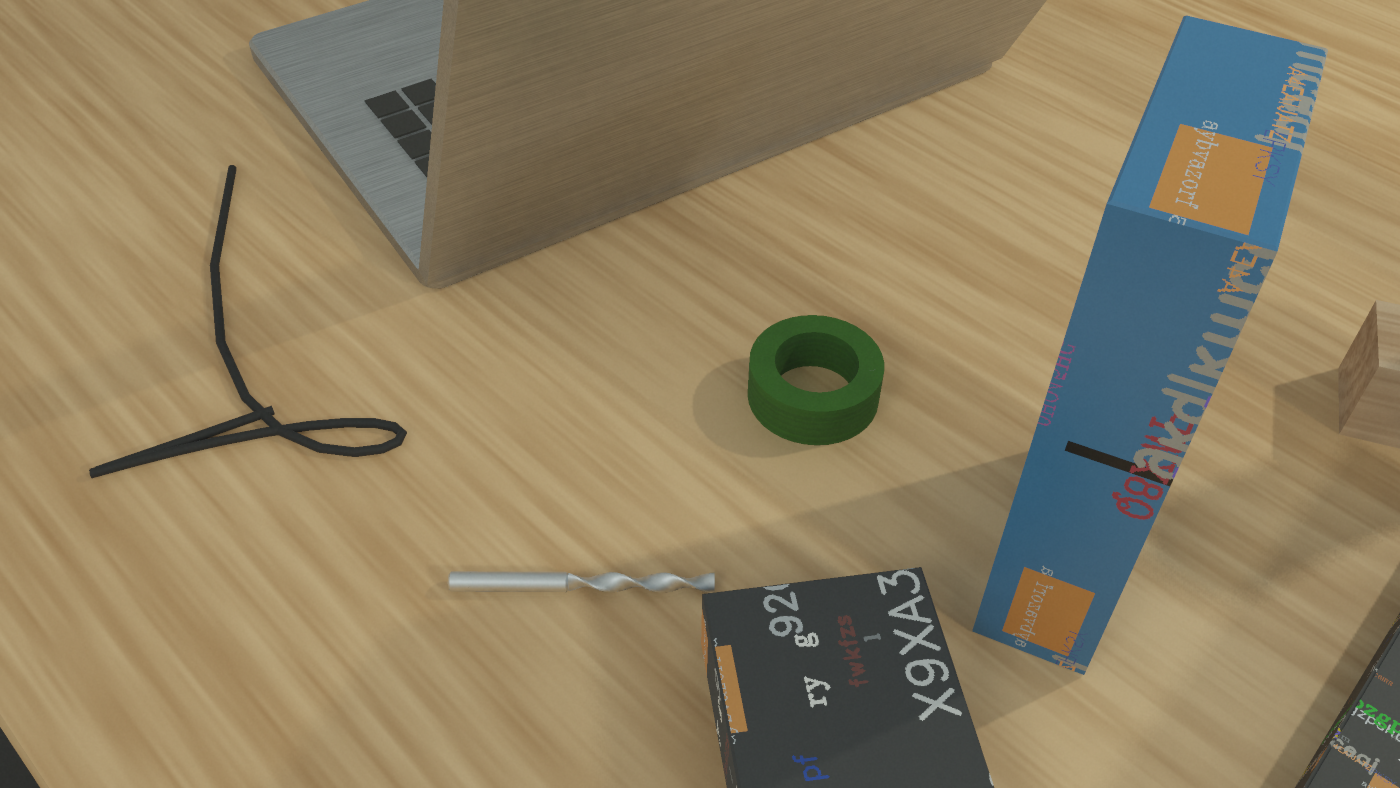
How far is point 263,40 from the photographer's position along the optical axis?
637 mm

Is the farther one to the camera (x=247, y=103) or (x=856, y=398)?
(x=247, y=103)

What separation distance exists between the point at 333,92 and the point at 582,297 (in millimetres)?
184

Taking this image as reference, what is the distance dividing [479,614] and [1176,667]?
0.23 meters

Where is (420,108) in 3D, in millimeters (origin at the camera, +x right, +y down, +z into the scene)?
(-133, -136, 597)

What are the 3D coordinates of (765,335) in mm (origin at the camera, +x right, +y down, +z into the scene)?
(25, -23, 486)

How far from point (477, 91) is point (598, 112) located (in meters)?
0.07

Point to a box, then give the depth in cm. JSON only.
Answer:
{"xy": [1151, 329], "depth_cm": 30.4}

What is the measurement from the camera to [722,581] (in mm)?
431

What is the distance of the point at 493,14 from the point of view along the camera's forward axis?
36.8 centimetres

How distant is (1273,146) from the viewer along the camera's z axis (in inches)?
11.81

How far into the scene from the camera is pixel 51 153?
59.1cm

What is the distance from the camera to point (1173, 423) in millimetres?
320

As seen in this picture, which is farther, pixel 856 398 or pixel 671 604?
pixel 856 398

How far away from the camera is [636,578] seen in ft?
1.39

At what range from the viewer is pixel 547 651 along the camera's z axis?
41.1cm

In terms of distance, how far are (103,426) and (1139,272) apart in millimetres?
378

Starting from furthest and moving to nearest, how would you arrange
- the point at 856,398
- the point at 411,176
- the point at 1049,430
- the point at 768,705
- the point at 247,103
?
1. the point at 247,103
2. the point at 411,176
3. the point at 856,398
4. the point at 768,705
5. the point at 1049,430
